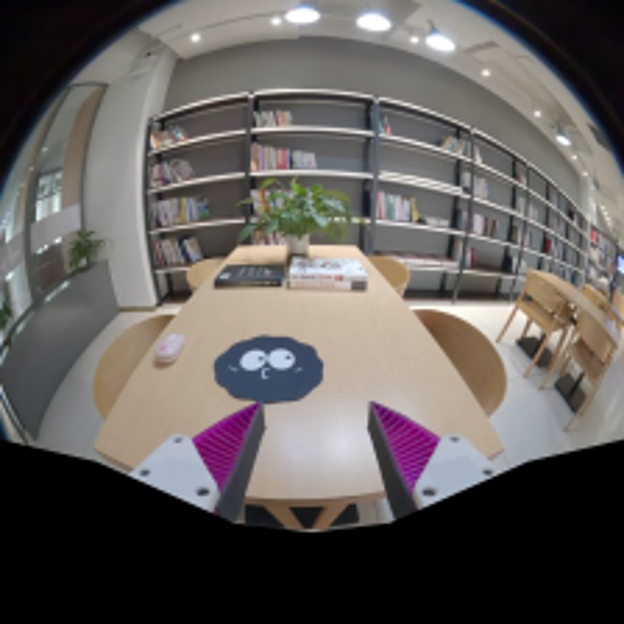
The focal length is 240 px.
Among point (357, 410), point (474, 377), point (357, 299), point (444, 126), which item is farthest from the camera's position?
point (444, 126)

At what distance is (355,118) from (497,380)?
2.440m

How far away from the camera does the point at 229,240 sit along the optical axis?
2385 millimetres

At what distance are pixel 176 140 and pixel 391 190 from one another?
2234 mm

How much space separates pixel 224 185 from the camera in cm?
211.1

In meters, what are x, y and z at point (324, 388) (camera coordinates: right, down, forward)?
(0.022, 0.139, 0.425)

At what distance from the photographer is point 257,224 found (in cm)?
92.2

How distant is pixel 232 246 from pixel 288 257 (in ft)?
5.327

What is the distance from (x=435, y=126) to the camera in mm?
1775

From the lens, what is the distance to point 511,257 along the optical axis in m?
2.386

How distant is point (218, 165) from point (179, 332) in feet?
7.091

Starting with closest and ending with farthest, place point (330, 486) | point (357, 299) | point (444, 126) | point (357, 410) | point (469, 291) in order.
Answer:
point (330, 486), point (357, 410), point (357, 299), point (444, 126), point (469, 291)

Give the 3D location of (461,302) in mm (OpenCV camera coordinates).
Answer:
(1805, -109, 2574)

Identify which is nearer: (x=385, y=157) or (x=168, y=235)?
(x=385, y=157)

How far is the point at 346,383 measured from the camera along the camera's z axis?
17.30 inches

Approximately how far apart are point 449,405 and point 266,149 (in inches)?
89.20

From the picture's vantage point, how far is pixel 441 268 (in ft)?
7.606

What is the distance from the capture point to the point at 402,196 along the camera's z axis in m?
2.150

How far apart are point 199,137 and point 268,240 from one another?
1265 mm

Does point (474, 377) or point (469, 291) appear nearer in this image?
point (474, 377)

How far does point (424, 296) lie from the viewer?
2658mm

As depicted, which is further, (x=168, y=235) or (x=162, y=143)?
(x=168, y=235)

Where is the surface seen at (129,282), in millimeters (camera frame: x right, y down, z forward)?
(-2007, -312, 2096)
